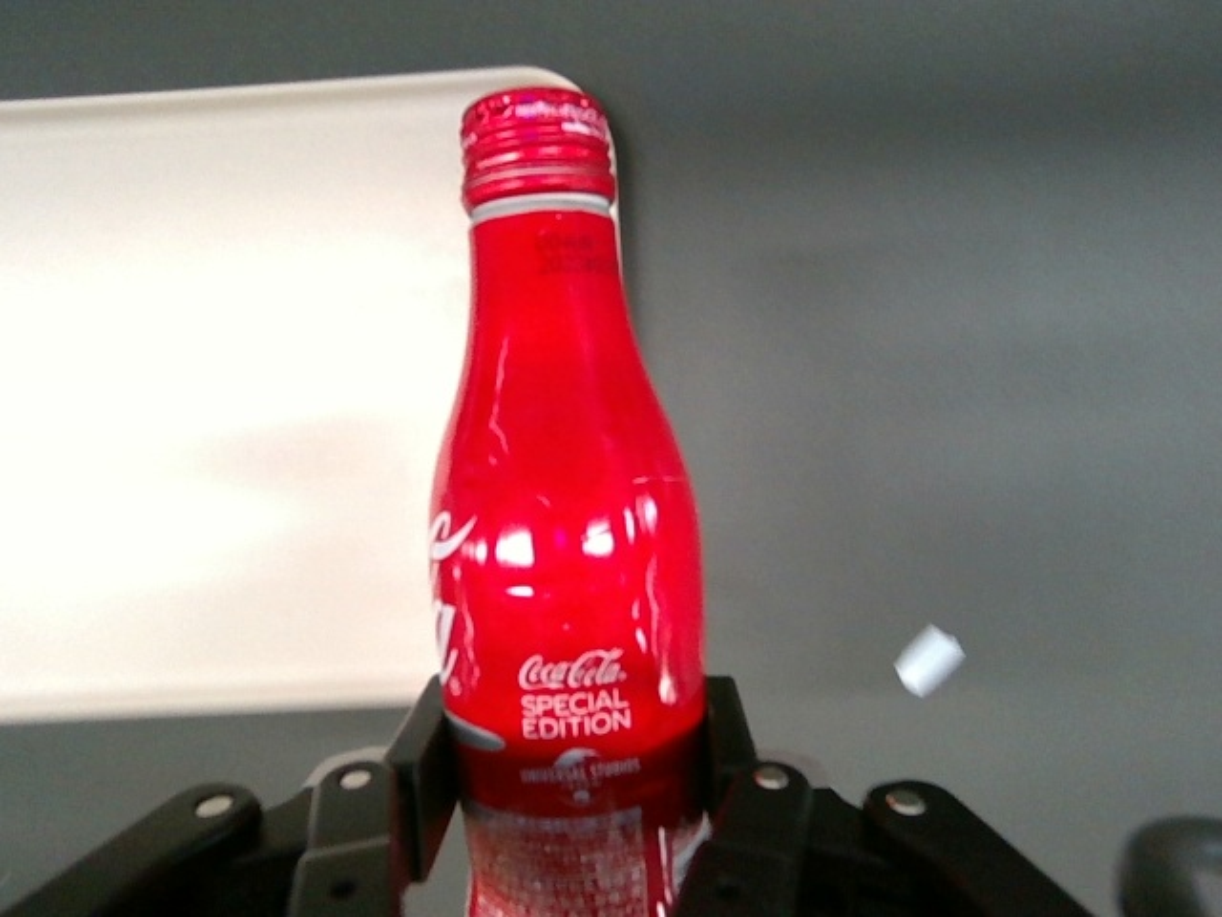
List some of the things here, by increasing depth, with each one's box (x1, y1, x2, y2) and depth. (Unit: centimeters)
- white tray: [0, 69, 569, 720]; 31.7 cm
- small white block: [895, 625, 966, 697]; 35.2 cm

